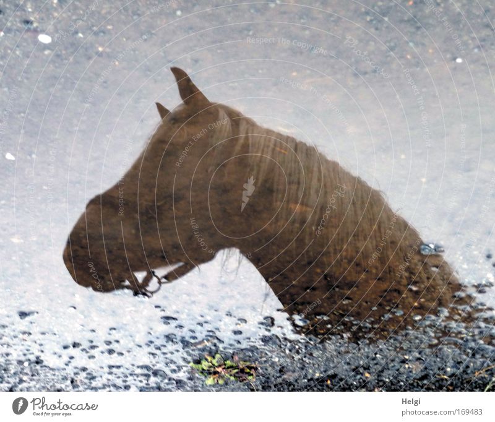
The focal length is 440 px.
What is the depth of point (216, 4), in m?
0.627
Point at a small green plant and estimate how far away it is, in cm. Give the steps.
Location: (224, 369)
Opposite edges: (189, 364), (255, 372)
Span in pixels = sqrt((255 - 189)**2 + (372 - 364)**2) = 66 px
Actual span ~ 11.0 cm
Depth = focal length * actual span / span in pixels = 440 * 11.0 / 66 = 73.3 cm
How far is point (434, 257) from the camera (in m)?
0.690
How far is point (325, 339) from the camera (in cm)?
72.0
